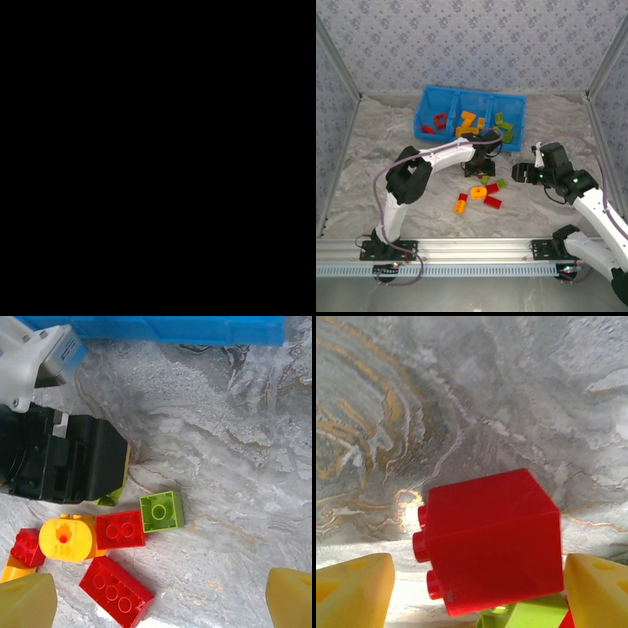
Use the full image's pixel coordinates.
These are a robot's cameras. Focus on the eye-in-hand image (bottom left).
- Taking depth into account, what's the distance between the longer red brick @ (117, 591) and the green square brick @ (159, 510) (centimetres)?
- Roughly 8.0 cm.
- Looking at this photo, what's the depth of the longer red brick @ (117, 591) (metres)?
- 0.250 m.
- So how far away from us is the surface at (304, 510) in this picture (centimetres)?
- Close to 22.2 cm.
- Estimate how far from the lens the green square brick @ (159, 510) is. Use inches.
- Estimated at 9.9 in.
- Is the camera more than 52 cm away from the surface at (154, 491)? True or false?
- False.
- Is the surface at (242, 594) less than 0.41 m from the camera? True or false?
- True.
